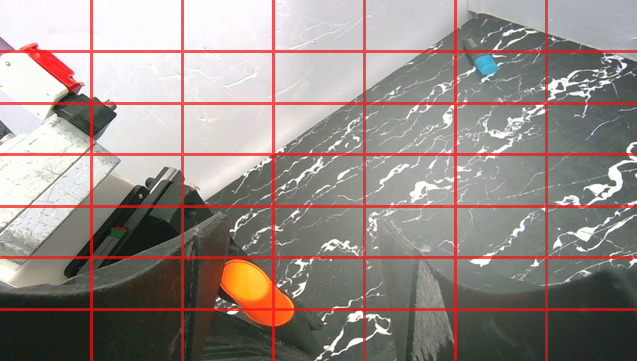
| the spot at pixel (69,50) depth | 436 mm. |
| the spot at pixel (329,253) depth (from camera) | 459 mm. |
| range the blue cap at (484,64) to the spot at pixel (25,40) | 661 mm. |
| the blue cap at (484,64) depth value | 535 mm. |
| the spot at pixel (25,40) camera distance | 412 mm. |
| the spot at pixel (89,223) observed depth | 137 mm. |
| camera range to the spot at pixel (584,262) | 336 mm. |
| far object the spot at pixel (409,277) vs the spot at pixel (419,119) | The spot at pixel (419,119). |
